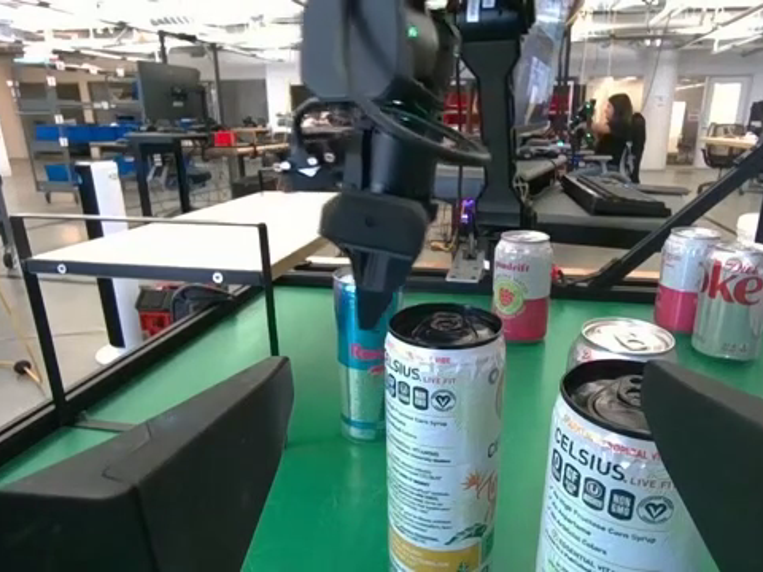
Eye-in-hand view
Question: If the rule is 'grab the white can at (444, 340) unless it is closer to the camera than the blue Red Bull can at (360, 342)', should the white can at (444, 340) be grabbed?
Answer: No.

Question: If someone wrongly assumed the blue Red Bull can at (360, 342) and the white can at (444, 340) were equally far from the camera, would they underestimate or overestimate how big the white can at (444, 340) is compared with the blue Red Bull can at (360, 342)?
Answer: Overestimate.

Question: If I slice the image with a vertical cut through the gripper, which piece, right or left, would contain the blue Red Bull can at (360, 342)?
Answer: Left.

